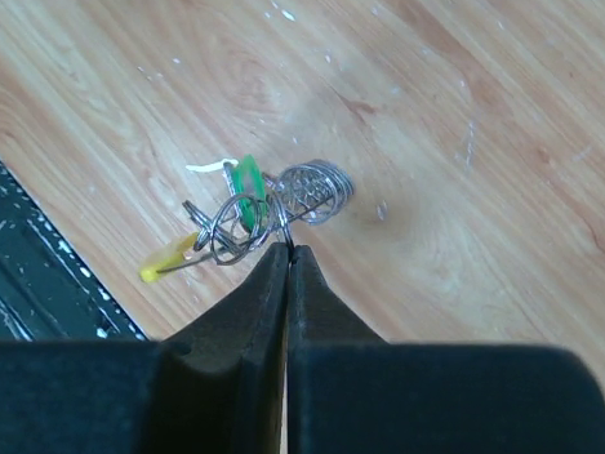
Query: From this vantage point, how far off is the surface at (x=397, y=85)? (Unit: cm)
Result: ~29.9 cm.
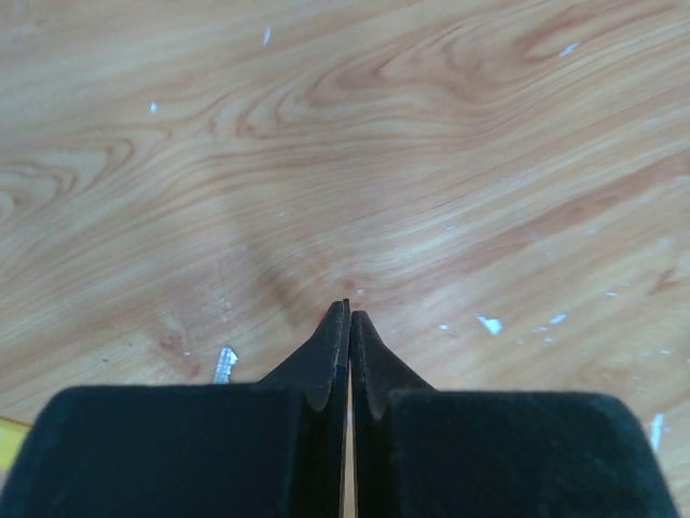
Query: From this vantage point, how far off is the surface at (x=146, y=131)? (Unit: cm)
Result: ~19.8 cm.
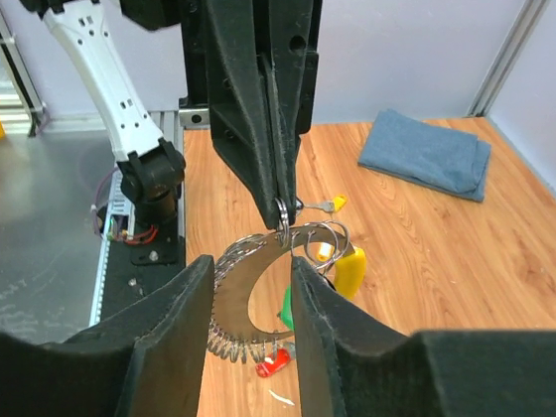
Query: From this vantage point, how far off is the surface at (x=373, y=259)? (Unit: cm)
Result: ~62.6 cm.
